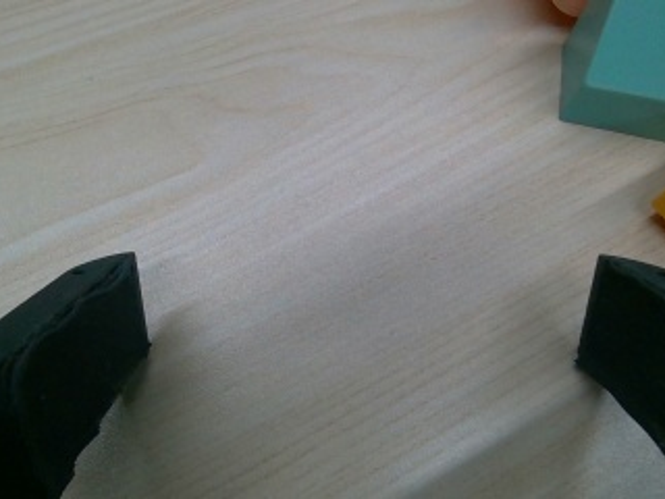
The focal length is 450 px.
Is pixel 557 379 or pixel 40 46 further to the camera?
pixel 40 46

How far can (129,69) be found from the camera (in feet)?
0.431

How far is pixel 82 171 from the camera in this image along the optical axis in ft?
0.379

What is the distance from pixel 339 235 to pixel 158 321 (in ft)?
0.149

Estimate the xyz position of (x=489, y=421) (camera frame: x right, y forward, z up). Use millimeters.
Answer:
(31, 91, -34)

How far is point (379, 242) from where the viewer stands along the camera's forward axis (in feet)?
0.353

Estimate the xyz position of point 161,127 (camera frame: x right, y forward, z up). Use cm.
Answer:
(-4.7, 12.2, 3.3)

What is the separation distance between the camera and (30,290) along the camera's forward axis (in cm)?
10.1

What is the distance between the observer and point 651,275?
0.073m

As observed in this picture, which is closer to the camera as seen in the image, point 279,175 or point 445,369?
point 445,369

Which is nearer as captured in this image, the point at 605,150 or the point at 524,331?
the point at 524,331

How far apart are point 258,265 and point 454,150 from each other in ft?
0.195

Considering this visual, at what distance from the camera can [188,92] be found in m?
0.128

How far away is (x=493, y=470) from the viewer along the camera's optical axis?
0.087 metres

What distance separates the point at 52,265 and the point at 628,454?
129mm

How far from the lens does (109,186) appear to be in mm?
114

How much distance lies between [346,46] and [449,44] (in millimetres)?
32

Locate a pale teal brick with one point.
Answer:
(661, 63)
